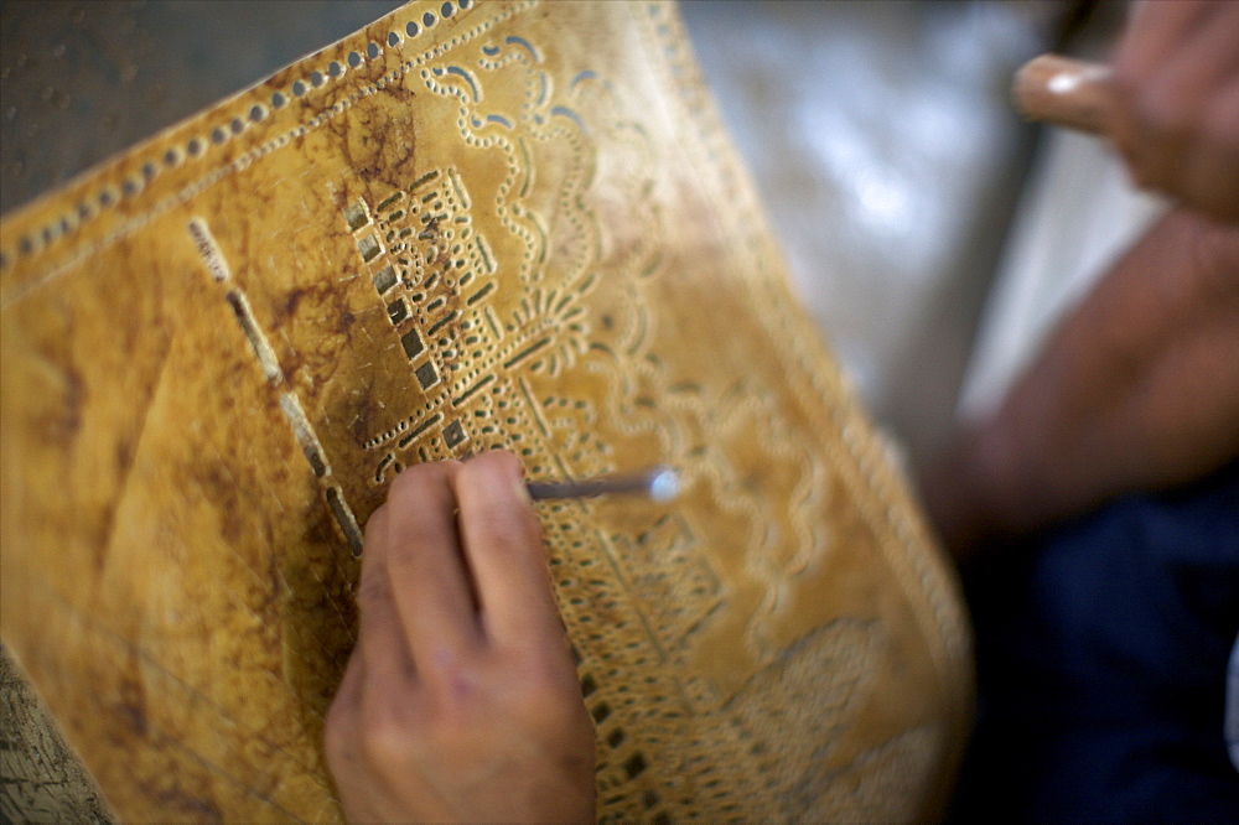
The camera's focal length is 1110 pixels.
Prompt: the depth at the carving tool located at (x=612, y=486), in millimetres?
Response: About 399 millimetres.

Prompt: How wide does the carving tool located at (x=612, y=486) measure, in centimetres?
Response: The carving tool located at (x=612, y=486): about 0.7 centimetres.

